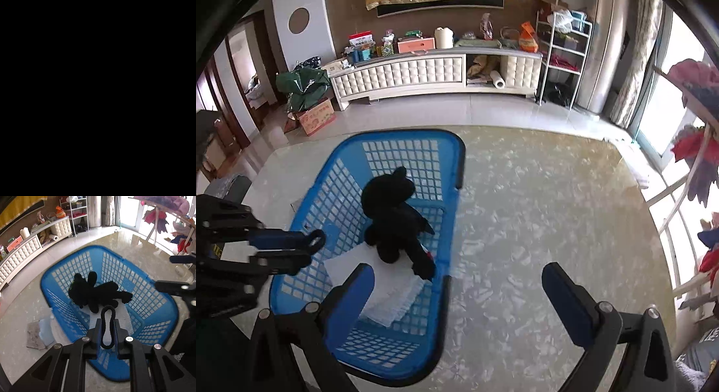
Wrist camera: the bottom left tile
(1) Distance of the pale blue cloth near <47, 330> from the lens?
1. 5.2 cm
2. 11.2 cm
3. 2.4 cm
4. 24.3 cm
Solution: 4.
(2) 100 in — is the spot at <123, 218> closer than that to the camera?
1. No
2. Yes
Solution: 2.
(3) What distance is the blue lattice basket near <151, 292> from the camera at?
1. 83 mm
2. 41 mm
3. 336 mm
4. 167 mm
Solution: 4.
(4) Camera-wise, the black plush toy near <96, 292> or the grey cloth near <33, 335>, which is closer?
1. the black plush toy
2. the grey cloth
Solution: 1.
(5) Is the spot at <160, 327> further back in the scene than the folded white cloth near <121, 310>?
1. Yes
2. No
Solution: 2.
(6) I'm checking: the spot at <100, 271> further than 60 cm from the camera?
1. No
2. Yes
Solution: 1.
